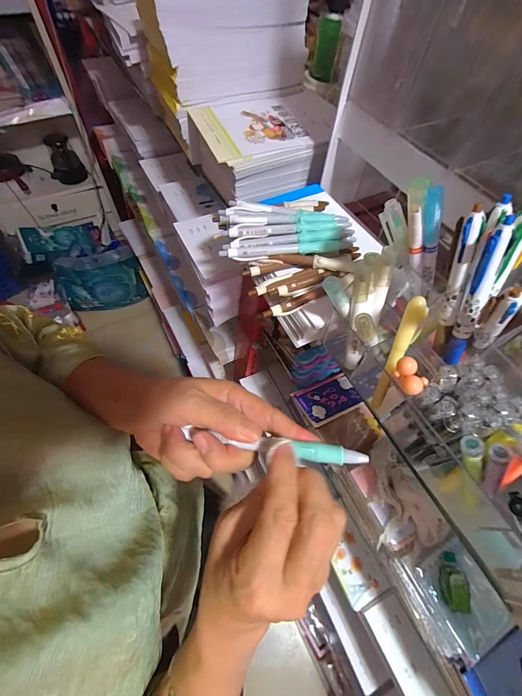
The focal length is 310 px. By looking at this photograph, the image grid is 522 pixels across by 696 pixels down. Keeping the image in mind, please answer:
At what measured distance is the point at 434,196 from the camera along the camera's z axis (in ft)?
0.71

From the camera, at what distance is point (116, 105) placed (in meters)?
0.81

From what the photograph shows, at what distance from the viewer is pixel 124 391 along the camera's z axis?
0.845 ft

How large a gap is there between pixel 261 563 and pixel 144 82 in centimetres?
75.6

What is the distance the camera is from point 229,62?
0.44m

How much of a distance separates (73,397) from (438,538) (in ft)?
1.44

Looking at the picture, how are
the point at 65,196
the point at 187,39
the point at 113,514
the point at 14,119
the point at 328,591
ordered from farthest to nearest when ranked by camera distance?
the point at 65,196 → the point at 14,119 → the point at 328,591 → the point at 187,39 → the point at 113,514

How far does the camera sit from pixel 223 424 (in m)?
0.22

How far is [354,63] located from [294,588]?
1.560 ft

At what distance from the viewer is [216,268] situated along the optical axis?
0.50 m

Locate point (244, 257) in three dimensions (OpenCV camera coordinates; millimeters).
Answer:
(-18, -98, 333)

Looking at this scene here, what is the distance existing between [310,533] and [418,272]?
22.0 cm

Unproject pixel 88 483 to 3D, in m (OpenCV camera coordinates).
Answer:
(-0.144, 0.112, 0.255)

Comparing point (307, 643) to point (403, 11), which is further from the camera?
point (307, 643)

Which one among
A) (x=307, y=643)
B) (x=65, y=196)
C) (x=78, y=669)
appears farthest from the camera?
(x=65, y=196)

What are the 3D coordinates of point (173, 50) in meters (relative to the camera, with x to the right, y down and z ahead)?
(-0.116, -0.393, 0.404)

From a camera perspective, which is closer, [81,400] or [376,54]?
[81,400]

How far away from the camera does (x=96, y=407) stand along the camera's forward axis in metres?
0.28

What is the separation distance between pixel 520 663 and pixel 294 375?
16.33 inches

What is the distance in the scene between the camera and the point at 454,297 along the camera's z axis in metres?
0.24

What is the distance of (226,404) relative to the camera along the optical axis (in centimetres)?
23.1

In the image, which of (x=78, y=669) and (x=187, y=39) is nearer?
(x=78, y=669)

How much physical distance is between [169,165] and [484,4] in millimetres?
659
